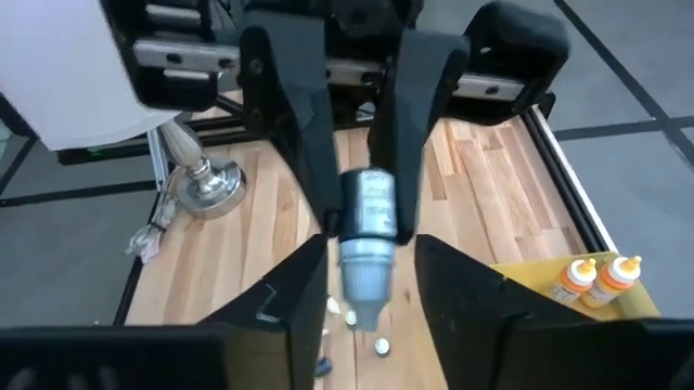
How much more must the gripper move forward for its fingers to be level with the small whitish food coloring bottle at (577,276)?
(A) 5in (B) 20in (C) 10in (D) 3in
(C) 10in
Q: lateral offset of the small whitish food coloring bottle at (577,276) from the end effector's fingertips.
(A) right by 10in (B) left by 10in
(A) right by 10in
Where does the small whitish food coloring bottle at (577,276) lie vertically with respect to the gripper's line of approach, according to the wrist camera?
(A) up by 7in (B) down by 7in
(B) down by 7in
